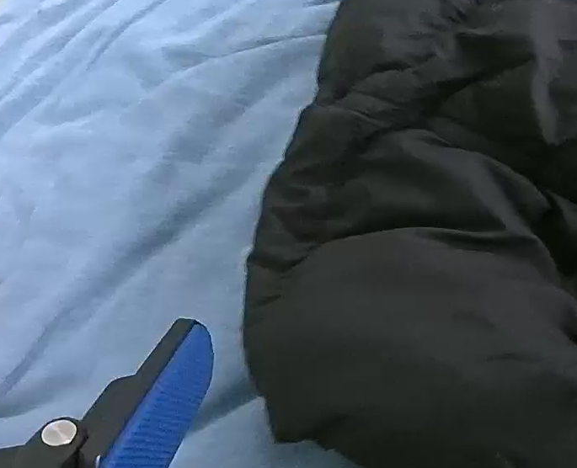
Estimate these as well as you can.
whats closer to the camera pixel <454, 4> or pixel <158, 251>
A. pixel <454, 4>
B. pixel <158, 251>
A.

What is the depth value of pixel <92, 305>?
A. 88.3cm
B. 27.1cm
C. 40.2cm
D. 59.6cm
B.

Depth of pixel <18, 27> from the viewer?
A. 44.7cm
B. 30.8cm
A.

Q: distance between pixel <18, 27> and pixel <237, 341>?
A. 42.0cm
B. 74.9cm
C. 23.5cm
A.

distance from camera to pixel <237, 341>?
A. 22.8cm
B. 13.5cm
C. 8.0cm
A.

